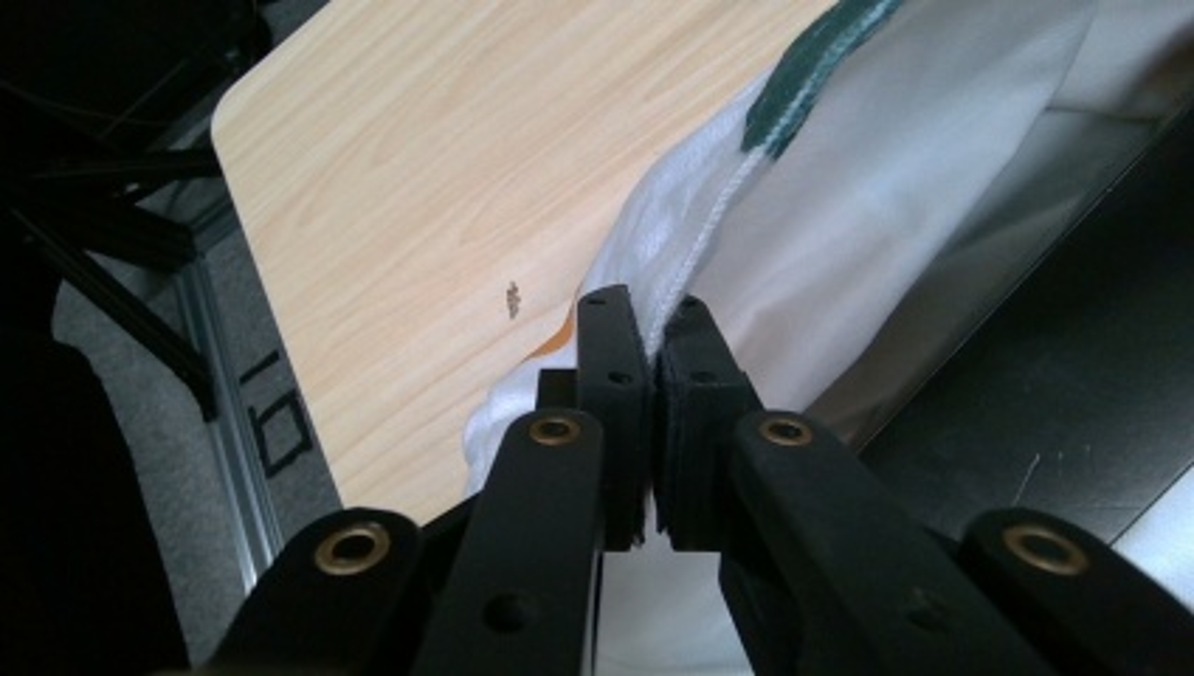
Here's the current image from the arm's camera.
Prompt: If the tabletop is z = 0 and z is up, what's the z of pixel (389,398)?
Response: Measured up from the tabletop, pixel (389,398) is at 0 mm.

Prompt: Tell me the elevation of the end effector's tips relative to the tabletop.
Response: The fingertips are 117 mm off the tabletop.

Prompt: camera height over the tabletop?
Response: The camera is 223 mm above the tabletop.

